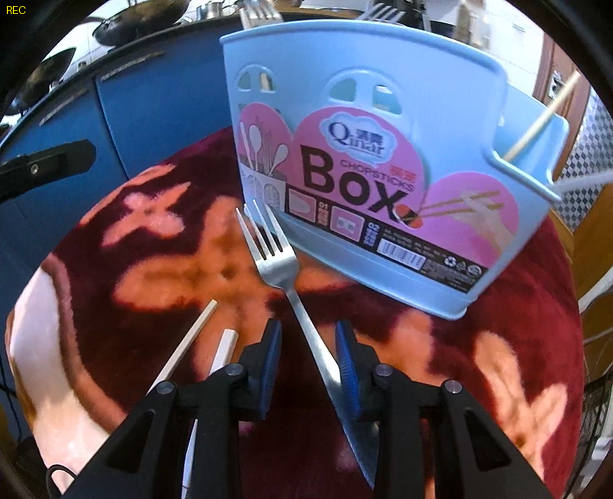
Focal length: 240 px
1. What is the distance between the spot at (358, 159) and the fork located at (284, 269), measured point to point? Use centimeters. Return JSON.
{"result_cm": 7.7}
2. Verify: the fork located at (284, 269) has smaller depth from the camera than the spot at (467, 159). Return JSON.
{"result": false}
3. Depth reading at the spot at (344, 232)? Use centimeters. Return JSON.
{"result_cm": 13.2}
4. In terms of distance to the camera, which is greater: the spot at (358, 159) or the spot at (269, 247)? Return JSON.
{"result": "spot at (269, 247)"}
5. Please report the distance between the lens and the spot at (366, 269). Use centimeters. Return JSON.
{"result_cm": 14.2}
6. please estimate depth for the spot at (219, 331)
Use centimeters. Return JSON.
{"result_cm": 12.0}
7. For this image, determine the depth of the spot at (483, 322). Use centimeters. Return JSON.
{"result_cm": 13.0}
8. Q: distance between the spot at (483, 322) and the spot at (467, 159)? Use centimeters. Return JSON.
{"result_cm": 12.2}
